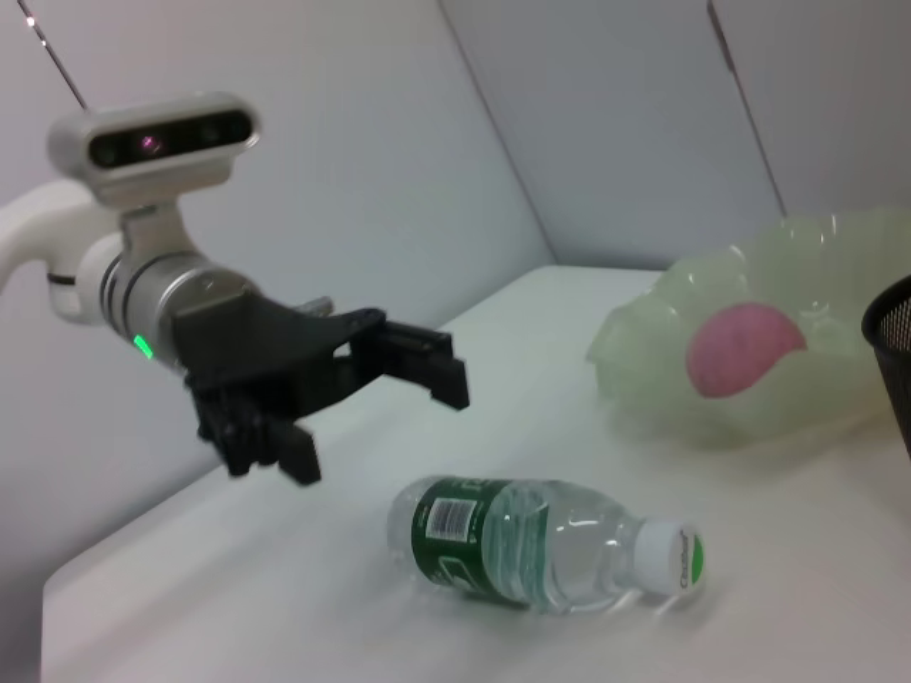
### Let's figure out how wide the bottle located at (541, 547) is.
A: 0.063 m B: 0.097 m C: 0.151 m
A

